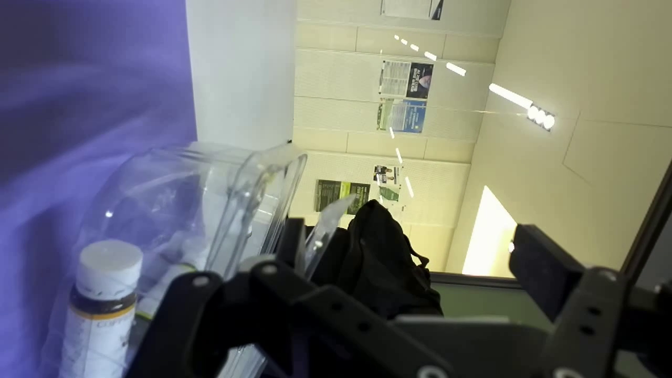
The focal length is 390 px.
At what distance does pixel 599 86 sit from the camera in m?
2.842

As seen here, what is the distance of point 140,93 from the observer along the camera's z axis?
0.227m

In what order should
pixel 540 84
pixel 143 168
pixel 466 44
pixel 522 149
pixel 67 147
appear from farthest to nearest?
pixel 466 44 → pixel 522 149 → pixel 540 84 → pixel 143 168 → pixel 67 147

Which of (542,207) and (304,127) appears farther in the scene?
(304,127)

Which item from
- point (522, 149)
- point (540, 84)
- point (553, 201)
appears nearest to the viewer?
point (553, 201)

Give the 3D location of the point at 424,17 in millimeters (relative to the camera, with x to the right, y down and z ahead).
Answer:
(995, -1994, 4415)

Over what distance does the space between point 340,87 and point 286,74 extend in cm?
392.5

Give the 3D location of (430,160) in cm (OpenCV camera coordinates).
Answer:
(117.7, -38.5, 492.3)

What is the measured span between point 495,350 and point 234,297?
0.070m

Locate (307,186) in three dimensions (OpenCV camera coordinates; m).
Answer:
(-0.399, -0.064, 5.012)

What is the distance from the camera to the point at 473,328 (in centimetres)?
9.4

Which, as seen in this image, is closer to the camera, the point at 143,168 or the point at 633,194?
the point at 143,168

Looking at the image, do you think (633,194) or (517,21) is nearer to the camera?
(633,194)

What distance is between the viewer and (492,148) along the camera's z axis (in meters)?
4.669

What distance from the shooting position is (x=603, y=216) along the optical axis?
8.945ft

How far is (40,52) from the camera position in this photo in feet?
0.493

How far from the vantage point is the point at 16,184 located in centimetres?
14.4

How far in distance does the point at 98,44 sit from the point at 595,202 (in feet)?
10.819

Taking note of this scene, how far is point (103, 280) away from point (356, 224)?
2.389ft

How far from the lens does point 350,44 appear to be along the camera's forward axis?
175.58 inches

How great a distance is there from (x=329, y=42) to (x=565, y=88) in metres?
2.492

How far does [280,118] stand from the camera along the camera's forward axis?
78.2 cm

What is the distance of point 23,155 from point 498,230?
4.733m
